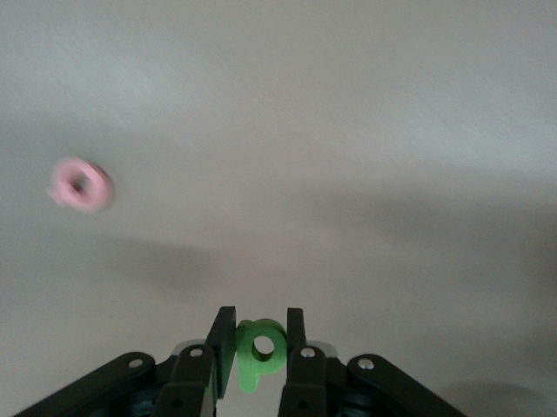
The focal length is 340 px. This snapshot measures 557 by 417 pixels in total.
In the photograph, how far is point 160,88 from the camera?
0.758 feet

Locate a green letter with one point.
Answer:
(258,351)

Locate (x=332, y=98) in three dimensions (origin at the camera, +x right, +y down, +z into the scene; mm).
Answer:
(36, -80, 236)

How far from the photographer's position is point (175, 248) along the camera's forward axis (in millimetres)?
255

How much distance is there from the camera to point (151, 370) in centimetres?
10.9

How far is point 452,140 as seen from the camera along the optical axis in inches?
9.63

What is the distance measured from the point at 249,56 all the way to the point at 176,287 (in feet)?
0.585

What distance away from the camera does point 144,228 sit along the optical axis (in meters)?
0.251

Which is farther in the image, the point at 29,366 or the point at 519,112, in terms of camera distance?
the point at 29,366

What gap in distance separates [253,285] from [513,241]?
20.7 cm

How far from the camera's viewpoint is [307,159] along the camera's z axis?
0.802ft

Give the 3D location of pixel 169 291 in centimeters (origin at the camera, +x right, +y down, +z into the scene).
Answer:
(-8.7, 6.2, 26.2)

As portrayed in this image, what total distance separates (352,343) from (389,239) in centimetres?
9.2

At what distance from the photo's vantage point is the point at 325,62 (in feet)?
0.758

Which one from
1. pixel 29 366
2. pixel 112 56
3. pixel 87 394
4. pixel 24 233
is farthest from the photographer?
pixel 29 366

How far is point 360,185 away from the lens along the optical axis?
0.250 m

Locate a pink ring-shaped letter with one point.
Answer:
[80, 184]

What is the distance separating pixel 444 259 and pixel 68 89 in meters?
0.302

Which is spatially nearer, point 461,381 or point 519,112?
point 519,112
